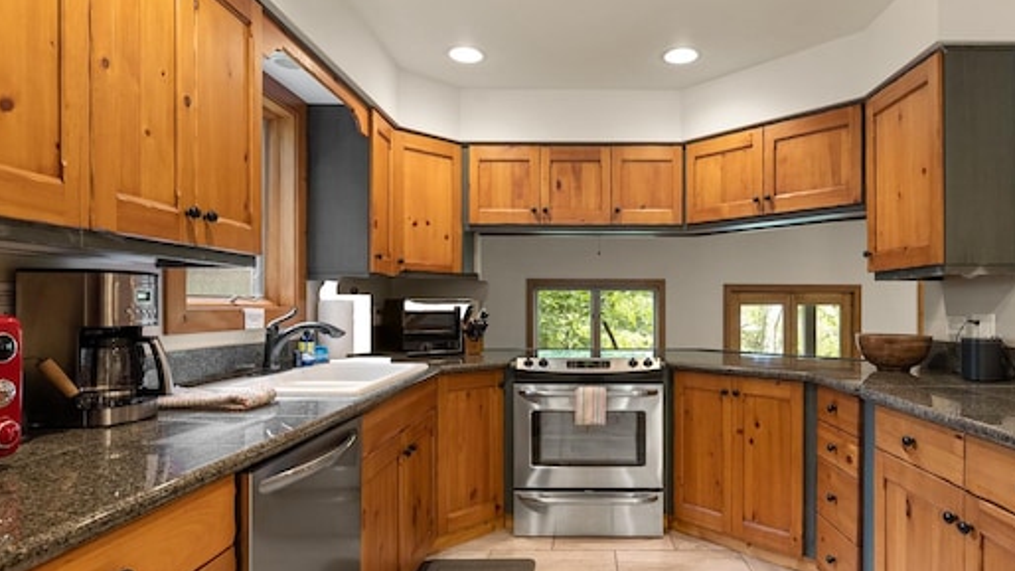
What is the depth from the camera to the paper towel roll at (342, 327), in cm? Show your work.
Edge pixels: (335, 296), (335, 358)
Real span parallel to the image plane ≈ 29.5 cm
Span in the image = 358 - 296 = 62 px
Focal length ≈ 630 px
Distance from the camera = focal length · real span / span in the image = 630 · 29.5 / 62 = 299.8 cm
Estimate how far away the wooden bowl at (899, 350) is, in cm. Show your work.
Edge pixels: (857, 343), (932, 345)
Real span parallel to the image plane ≈ 32.3 cm
Span in the image = √((932 - 857)² + (345 - 343)²) = 75 px
Distance from the camera = focal length · real span / span in the image = 630 · 32.3 / 75 = 271.3 cm
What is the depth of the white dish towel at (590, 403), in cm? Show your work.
Edge pixels: (590, 385), (590, 426)
Real span parallel to the image plane ≈ 20.3 cm
Span in the image = 426 - 385 = 41 px
Distance from the camera = focal length · real span / span in the image = 630 · 20.3 / 41 = 311.9 cm
